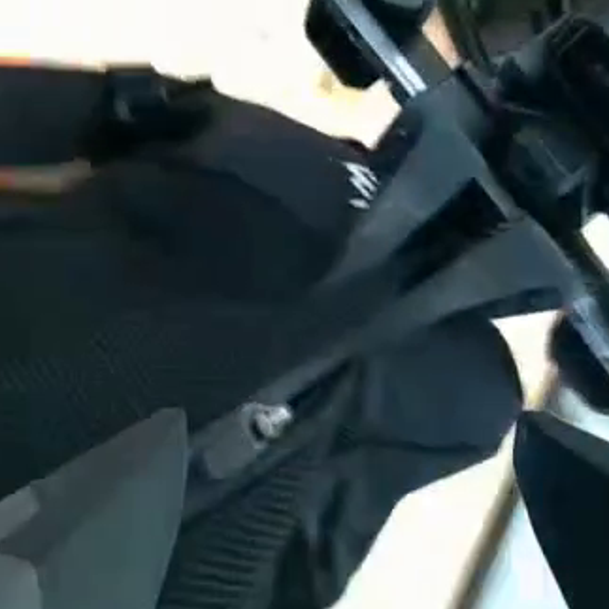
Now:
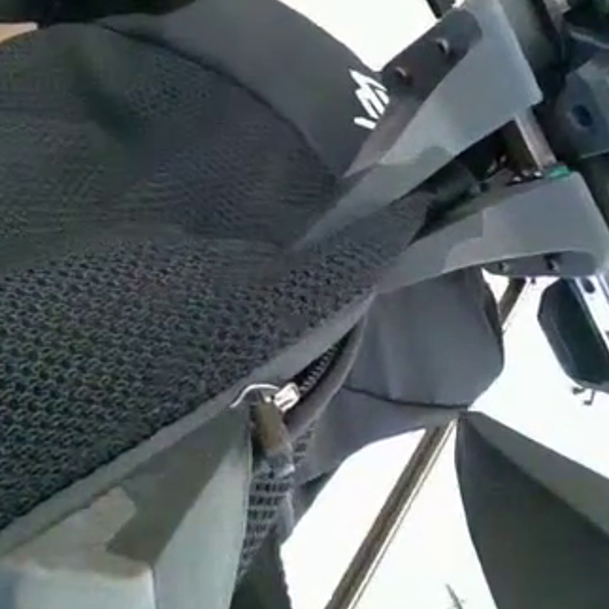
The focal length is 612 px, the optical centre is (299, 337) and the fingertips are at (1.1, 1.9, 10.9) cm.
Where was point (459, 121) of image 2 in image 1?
[425, 192]
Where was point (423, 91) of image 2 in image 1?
[392, 173]
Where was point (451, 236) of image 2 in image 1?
[437, 286]
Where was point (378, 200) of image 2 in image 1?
[367, 263]
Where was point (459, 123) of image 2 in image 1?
[425, 194]
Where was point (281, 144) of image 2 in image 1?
[287, 228]
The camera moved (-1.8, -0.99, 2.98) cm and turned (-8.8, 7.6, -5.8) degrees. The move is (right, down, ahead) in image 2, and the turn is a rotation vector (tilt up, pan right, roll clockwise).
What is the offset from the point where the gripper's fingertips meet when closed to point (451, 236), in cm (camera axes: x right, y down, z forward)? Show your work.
Same point in image 1: (437, 286)
Lens distortion: small
With the camera's turn undone = (437, 286) rotated by (8.8, -7.6, 5.8) degrees = (365, 202)
Parallax in x = 365 − 451 = -86 px
Pixels from centre = 365 − 299 = 66 px
Depth = (focal length × move right − pixels from centre × move ahead) ÷ parallax = (612 × (-1.8) − 66 × 2.98) ÷ (-86) = (-1101.6 − 196.68) ÷ (-86) = -1298.28 ÷ (-86) = 15.1 cm
Right of the camera = (x − centre x) × depth ÷ focal length = (451 − 299) × 15.1 ÷ 612 = 3.8 cm
Down from the camera = (y − centre y) × depth ÷ focal length = (236 − 337) × 15.1 ÷ 612 = -2.5 cm
From the fingertips = (right, down, depth) − fingertips = (3.8, -2.5, 15.1) − (1.1, 1.9, 10.9) = (2.7, -4.4, 4.2) cm
Between the fingers? no
